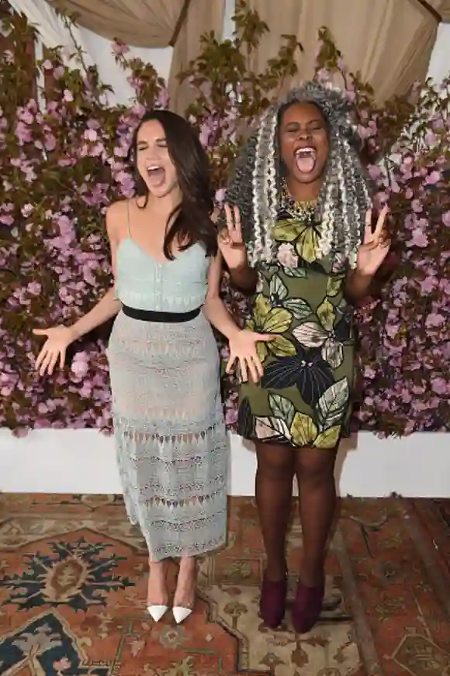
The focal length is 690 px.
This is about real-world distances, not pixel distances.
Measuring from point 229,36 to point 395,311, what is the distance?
4.29 feet

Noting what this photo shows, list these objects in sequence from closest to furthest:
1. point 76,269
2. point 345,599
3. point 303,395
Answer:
point 303,395 < point 345,599 < point 76,269

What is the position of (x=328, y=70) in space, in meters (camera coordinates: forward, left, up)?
(2.57, -0.38, 0.99)

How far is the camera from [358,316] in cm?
276

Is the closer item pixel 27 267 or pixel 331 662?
pixel 331 662

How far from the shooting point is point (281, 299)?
1928 mm

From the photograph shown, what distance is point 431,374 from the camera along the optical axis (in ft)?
9.41

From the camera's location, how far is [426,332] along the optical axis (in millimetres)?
2812

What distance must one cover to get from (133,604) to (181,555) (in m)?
0.27

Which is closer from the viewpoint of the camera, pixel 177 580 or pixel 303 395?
pixel 303 395

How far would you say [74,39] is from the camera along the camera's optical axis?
8.84 feet

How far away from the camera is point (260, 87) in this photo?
2.62 meters

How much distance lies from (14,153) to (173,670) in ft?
6.22

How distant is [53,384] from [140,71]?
1.30 m

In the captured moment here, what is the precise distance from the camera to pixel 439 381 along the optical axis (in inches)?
111

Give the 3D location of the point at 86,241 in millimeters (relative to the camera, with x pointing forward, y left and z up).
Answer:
(2674, 533, 372)

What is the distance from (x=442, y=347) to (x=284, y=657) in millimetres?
1392

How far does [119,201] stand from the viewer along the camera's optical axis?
204 cm

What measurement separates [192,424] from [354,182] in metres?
0.82

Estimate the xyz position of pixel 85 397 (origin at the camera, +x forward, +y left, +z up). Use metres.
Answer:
(2.88, 0.58, -0.25)

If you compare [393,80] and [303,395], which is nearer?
[303,395]

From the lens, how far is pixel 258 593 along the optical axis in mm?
2342

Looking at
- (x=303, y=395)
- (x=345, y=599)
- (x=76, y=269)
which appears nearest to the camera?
(x=303, y=395)
